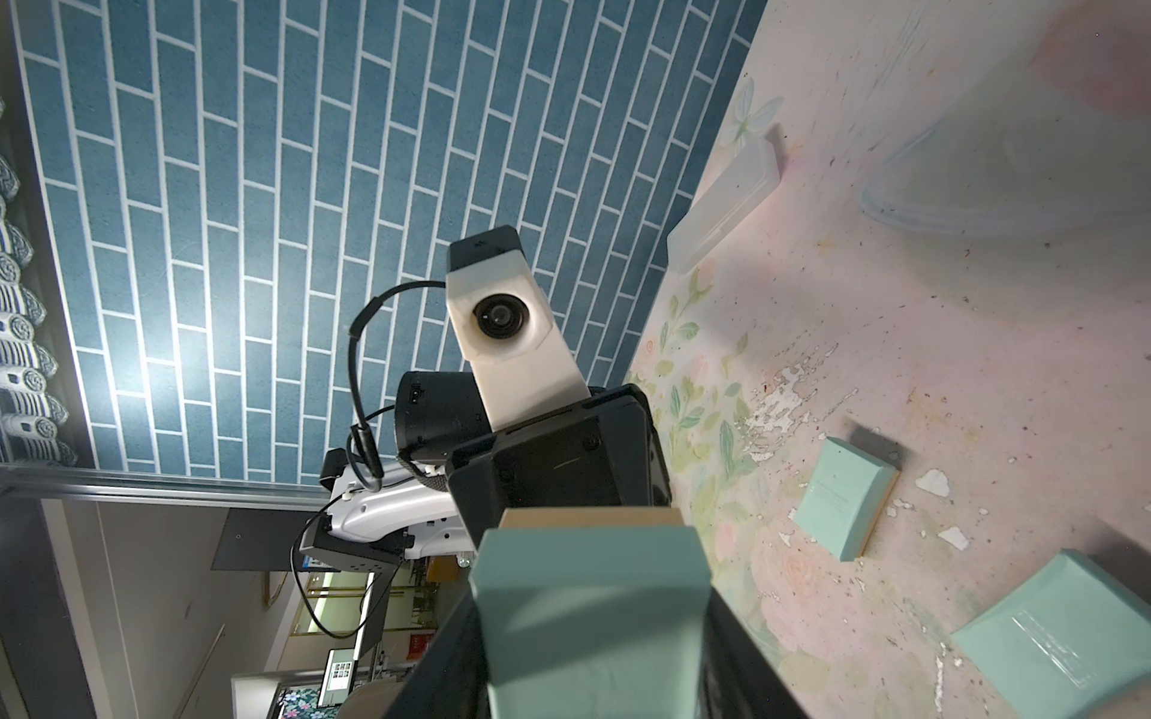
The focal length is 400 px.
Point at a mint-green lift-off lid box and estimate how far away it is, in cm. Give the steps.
Pixel: (849, 485)
Opposite edges: (822, 545), (863, 452)
Span in pixels = sqrt((863 - 822)^2 + (545 - 452)^2) = 102 px
Actual span ≈ 8.0 cm
Depth = focal length * actual span / span in pixels = 400 * 8.0 / 102 = 31.4 cm
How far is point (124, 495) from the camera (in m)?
0.658
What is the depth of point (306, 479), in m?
0.748
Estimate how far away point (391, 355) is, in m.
0.688
